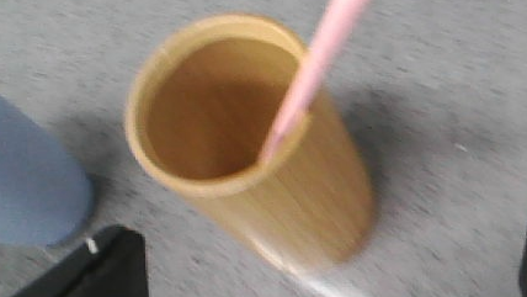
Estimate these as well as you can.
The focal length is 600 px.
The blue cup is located 260 mm from the end effector's fingertips.
